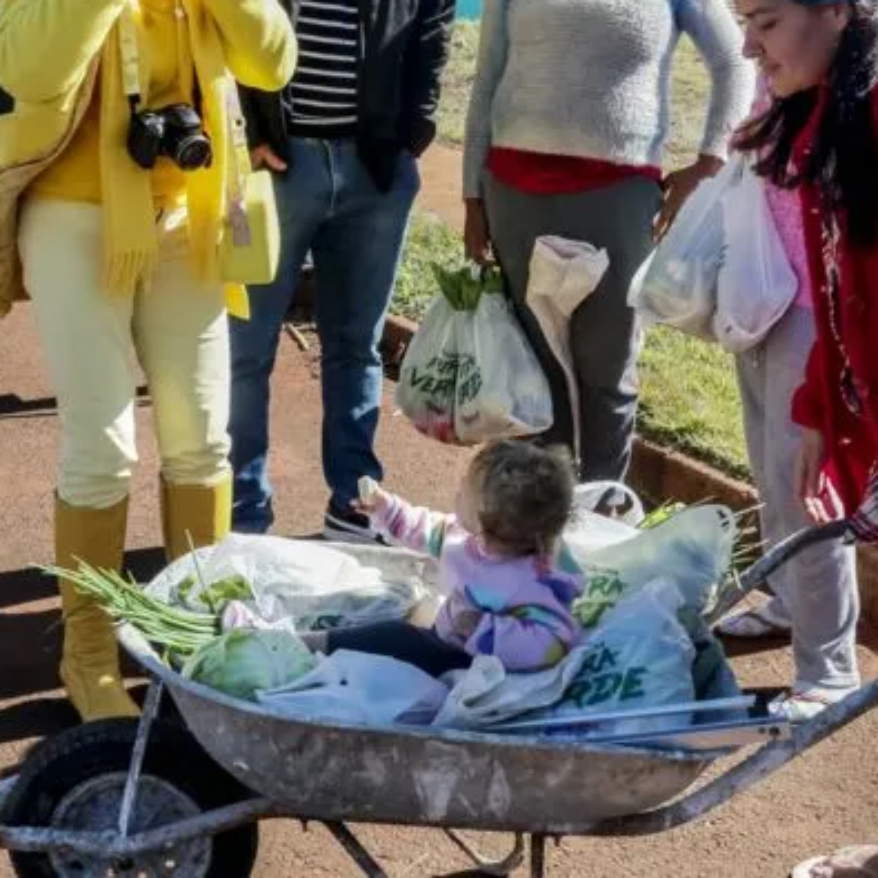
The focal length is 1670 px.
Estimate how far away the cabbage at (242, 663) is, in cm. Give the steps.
Edges: (195, 681), (300, 635)
Physical size ≈ 18.3 cm
Size in pixels = √((300 − 195)² + (681 − 635)²) = 115 px
Distance = focal length × physical size / size in pixels = 1670 × 18.3 / 115 = 265.7 cm
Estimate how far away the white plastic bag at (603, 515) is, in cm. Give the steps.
Edges: (569, 520), (642, 520)
Physical size ≈ 14.4 cm
Size in pixels = 642 − 569 = 73 px
Distance = focal length × physical size / size in pixels = 1670 × 14.4 / 73 = 329.4 cm
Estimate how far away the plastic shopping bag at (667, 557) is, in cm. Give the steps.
Edges: (577, 561), (733, 561)
Physical size ≈ 28.5 cm
Size in pixels = 733 − 577 = 156 px
Distance = focal length × physical size / size in pixels = 1670 × 28.5 / 156 = 305.1 cm
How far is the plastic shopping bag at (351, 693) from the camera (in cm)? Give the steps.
Edges: (258, 693), (439, 708)
Physical size ≈ 28.3 cm
Size in pixels = √((439 − 258)² + (708 − 693)²) = 182 px
Distance = focal length × physical size / size in pixels = 1670 × 28.3 / 182 = 259.7 cm
